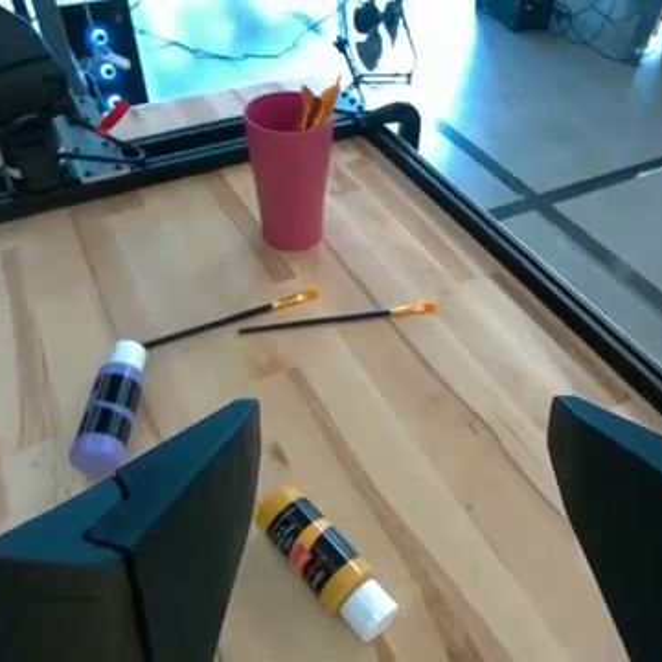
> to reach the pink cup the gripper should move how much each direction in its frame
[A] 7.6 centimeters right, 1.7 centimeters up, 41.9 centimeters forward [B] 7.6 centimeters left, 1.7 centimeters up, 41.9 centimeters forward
B
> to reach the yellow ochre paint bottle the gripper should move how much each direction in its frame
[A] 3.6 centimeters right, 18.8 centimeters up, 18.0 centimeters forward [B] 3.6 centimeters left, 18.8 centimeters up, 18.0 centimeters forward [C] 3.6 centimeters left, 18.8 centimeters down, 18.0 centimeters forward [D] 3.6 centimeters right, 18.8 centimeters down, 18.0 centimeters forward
C
